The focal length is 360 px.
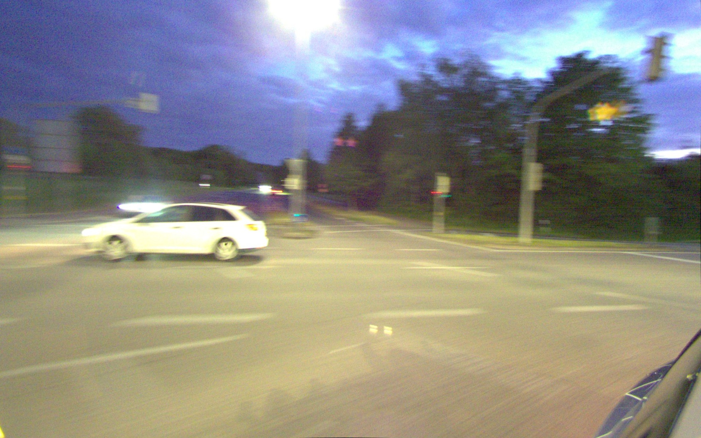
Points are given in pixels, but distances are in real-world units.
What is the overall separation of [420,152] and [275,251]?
24.8 metres

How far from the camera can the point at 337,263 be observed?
9124 millimetres

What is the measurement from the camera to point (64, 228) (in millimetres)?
16270

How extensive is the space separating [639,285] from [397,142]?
27.6 meters

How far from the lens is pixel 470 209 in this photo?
30583 mm

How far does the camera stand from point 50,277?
21.9 feet

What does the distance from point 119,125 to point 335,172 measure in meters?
31.6

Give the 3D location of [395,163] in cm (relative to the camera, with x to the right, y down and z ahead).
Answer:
(460, -458, 3357)

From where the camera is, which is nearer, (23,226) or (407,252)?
(407,252)

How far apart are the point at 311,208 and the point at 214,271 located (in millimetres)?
39950

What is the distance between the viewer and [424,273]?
26.7ft

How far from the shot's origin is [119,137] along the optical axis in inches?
1954

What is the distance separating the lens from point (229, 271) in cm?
768

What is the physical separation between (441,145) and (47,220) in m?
26.5

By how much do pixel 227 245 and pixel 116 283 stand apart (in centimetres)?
284

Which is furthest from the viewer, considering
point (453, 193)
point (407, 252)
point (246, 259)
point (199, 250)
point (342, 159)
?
point (342, 159)

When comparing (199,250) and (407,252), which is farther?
(407,252)

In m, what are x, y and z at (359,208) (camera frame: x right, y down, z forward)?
(1.78, -0.82, 46.80)

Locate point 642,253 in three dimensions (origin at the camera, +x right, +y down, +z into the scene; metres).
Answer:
(11.09, 1.40, 13.57)

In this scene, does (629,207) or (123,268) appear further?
(629,207)

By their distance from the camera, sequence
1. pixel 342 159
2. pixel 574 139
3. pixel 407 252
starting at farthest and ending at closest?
pixel 342 159 → pixel 574 139 → pixel 407 252

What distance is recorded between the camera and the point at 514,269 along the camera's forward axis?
9.14 m

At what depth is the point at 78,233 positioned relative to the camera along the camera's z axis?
1462 centimetres
